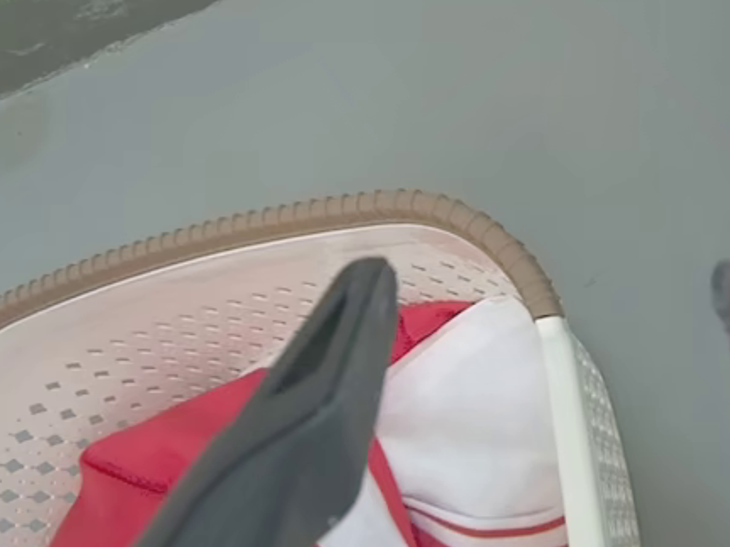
[request] Work out how far pixel [629, 46] is from the camera's viewpoint.
A. 78.0 cm B. 41.6 cm
[reply] B
[request] If I'm looking through this camera, how far away is pixel [668, 498]?
A. 72.8 cm B. 34.9 cm
[reply] B
[request] If I drew a straight line from pixel [641, 402] to pixel [586, 132], how long would it be?
A. 14.1 cm B. 24.3 cm
[reply] A
[request] Is pixel [642, 476] farther from the camera than pixel [586, 132]?
A. Yes B. No
[reply] B
[request] what is distance of pixel [610, 312] to the camera
A. 19.1 cm B. 153.9 cm C. 76.8 cm D. 38.3 cm
[reply] D
[request] Need depth of pixel [651, 39] from the camera.
A. 20.4 cm B. 41.0 cm C. 10.2 cm
[reply] B
[request] What's the z-distance of pixel [641, 402] from the camera?
A. 36.4 cm B. 62.5 cm C. 107.4 cm
[reply] A
[request] What's the distance between pixel [629, 46] and pixel [668, 498]?
A. 10.7 cm B. 33.3 cm C. 22.8 cm D. 15.6 cm
[reply] C
